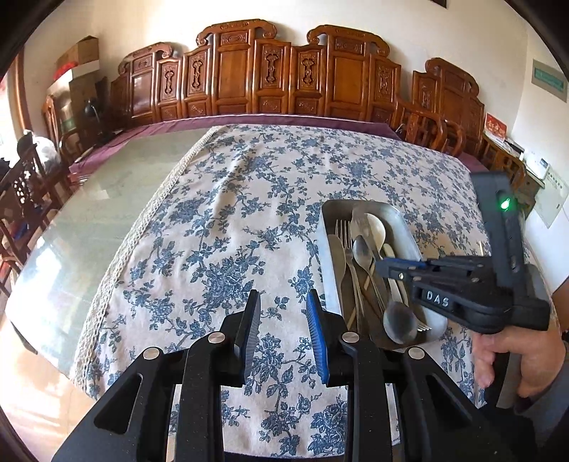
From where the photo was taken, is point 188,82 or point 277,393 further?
point 188,82

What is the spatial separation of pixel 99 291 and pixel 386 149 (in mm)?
784

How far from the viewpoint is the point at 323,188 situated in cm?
41.0

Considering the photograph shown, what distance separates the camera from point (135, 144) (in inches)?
24.33

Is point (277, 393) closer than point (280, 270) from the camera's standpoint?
Yes

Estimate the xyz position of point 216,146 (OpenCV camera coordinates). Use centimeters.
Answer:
(-18.5, -25.8, 53.1)

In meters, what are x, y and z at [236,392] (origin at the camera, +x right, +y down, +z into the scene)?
(-0.047, 0.148, 0.175)

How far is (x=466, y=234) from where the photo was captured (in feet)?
1.129

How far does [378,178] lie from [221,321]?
1.432 ft

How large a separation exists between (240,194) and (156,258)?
18.7cm

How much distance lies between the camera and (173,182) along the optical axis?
1.367 feet

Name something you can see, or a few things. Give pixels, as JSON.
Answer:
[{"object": "tray", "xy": [325, 227]}]

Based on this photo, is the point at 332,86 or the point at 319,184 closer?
the point at 319,184

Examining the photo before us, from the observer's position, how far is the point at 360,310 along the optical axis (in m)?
0.237

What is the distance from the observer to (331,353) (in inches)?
2.94

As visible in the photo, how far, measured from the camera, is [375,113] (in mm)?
1123

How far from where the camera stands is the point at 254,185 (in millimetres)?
410

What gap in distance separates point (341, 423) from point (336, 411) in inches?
0.60
